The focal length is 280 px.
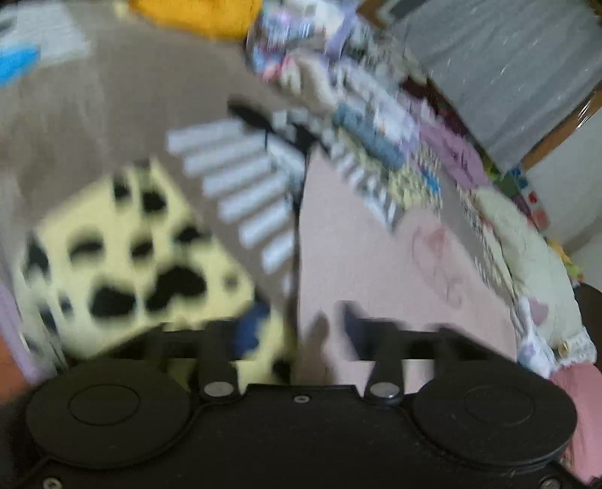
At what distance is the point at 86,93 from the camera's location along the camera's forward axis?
15.4 cm

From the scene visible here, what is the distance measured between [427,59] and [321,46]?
140.7 centimetres

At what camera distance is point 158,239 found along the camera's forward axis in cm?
14.9

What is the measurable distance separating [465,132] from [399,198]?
1.455 meters

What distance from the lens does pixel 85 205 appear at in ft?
0.417

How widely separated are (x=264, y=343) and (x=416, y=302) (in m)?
0.196

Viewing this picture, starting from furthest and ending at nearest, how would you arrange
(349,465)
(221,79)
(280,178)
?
(221,79), (280,178), (349,465)

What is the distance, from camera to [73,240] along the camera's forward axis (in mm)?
116

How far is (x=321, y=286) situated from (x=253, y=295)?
60 millimetres

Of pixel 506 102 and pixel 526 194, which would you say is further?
pixel 526 194

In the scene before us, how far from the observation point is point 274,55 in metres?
0.369

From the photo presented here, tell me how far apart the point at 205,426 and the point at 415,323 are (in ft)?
0.862

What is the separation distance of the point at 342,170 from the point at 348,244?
0.132 metres

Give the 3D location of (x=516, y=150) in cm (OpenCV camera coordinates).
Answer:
(131.5, -56.5, 129.1)

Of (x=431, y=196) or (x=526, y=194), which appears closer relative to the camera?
(x=431, y=196)

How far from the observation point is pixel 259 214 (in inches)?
8.39

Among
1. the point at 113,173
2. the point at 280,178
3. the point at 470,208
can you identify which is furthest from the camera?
the point at 470,208

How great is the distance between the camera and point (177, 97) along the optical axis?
22.3cm

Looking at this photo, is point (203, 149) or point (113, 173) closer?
point (113, 173)

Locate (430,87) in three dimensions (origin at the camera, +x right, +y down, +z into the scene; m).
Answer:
(0.775, -0.935, 1.384)

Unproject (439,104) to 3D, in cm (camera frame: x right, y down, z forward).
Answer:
(84.7, -85.2, 143.8)

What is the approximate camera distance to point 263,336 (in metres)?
0.161

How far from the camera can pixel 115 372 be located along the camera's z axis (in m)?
0.056
